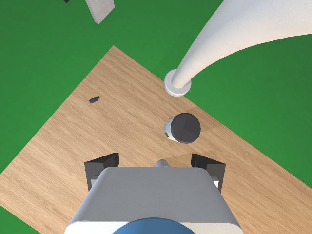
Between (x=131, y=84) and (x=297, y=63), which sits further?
(x=297, y=63)

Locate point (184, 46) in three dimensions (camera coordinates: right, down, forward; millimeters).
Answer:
(340, -848, 1465)

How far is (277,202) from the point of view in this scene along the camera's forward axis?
1.309 ft

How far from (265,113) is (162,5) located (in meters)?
1.838

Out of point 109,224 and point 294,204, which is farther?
point 294,204

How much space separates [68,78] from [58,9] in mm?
819

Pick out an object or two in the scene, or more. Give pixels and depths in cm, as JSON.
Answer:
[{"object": "can", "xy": [183, 128], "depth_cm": 28.3}, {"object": "plug", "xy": [94, 99], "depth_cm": 37.1}]

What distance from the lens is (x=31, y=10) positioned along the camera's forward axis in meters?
1.331

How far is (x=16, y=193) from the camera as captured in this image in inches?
12.97

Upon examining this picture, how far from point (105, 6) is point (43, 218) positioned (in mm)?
1801

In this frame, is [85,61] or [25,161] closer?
[25,161]

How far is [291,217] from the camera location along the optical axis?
398 millimetres

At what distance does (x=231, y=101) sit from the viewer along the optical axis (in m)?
1.447

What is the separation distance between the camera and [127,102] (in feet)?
1.269

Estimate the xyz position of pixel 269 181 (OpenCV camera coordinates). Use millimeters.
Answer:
(381, 215, 405)

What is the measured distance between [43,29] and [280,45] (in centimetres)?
290.6

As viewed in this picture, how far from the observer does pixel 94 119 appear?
0.371m

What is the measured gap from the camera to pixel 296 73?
158.3cm
